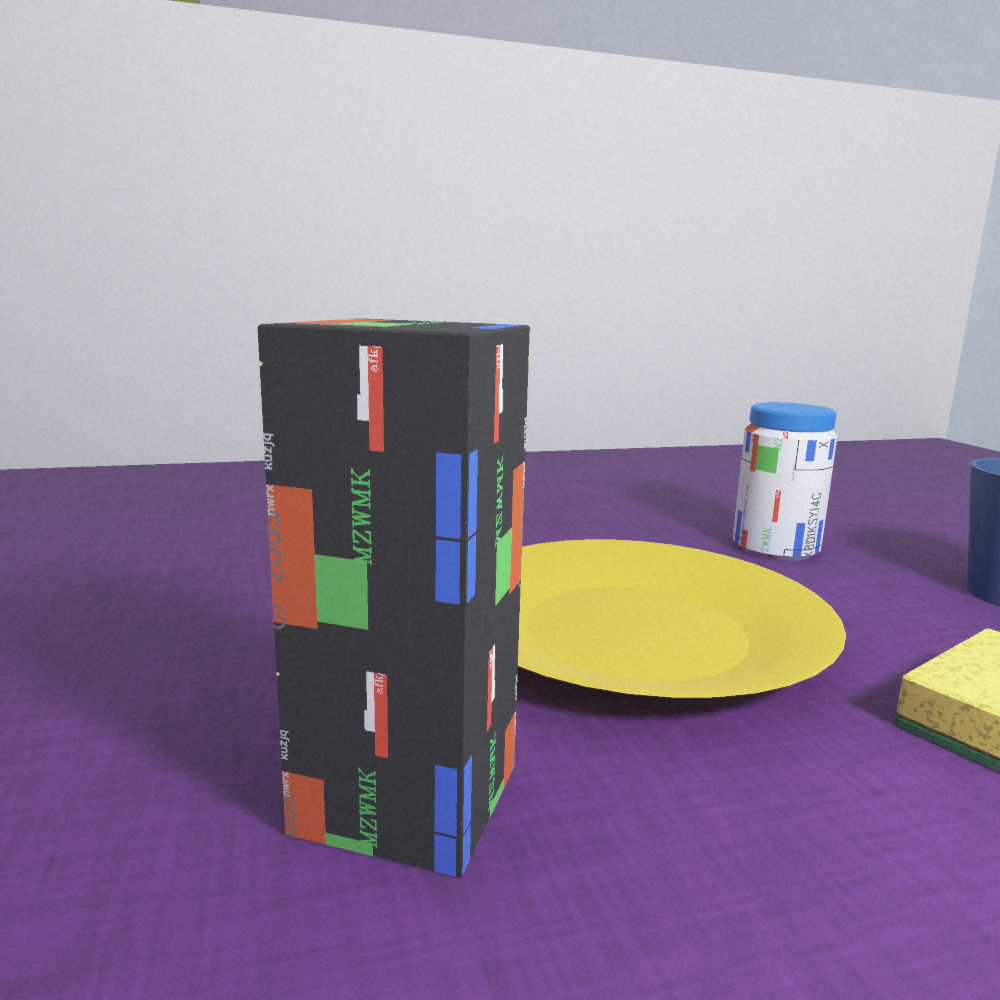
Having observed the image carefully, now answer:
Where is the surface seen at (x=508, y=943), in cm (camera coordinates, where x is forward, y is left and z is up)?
(25.2, -0.3, -14.5)

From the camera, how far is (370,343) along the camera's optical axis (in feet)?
0.780

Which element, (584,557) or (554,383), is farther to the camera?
(554,383)

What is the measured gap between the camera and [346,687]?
0.272 m

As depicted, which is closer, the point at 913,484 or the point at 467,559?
the point at 467,559

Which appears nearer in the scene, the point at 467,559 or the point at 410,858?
the point at 467,559

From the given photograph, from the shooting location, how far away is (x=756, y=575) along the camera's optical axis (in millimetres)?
534

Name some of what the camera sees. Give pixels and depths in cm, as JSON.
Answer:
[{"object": "jar", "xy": [785, 480], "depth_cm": 60.4}]

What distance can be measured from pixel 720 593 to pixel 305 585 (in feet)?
1.129

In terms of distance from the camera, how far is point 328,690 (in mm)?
275

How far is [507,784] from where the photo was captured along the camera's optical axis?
1.094 feet

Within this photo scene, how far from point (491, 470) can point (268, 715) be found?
0.200 m

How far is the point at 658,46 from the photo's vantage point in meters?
3.039

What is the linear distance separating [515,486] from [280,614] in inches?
3.88

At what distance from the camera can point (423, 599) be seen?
0.255m

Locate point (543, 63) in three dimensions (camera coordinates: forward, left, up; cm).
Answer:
(90.2, -5.1, 51.2)

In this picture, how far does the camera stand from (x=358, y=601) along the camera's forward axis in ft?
0.860

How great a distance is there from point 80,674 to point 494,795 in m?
0.248
